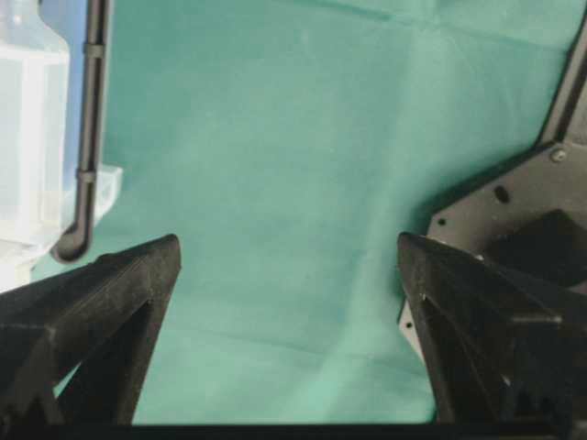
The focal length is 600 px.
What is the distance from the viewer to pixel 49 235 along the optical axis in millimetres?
235

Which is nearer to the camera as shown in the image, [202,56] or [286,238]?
[202,56]

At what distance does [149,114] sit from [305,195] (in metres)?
0.113

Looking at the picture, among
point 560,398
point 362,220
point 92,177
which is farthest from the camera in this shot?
point 362,220

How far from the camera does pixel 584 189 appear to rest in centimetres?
35.5

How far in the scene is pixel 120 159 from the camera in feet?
1.267

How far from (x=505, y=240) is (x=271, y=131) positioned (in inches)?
6.39

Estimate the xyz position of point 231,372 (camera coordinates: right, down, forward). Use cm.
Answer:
(-4.5, 11.0, 45.2)

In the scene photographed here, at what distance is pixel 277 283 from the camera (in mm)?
421

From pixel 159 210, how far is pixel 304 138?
0.109 metres

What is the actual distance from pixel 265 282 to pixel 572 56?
0.242 metres

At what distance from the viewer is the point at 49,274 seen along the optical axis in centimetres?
29.3

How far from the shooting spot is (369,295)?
42.3 centimetres

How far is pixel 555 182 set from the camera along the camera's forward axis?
355mm

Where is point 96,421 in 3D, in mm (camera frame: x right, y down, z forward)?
(-37, 37, 115)

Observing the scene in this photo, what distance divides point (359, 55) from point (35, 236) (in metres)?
0.219

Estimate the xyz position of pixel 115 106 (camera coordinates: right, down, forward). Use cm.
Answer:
(-11.0, -7.6, 37.3)

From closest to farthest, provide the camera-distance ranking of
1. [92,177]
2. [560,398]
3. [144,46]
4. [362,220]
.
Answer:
[560,398] < [92,177] < [144,46] < [362,220]

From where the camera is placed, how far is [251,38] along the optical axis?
0.357m

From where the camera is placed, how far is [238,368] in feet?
1.479

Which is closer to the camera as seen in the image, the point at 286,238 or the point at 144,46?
the point at 144,46

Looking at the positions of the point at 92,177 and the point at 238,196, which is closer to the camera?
the point at 92,177

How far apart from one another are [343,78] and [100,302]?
0.285 meters
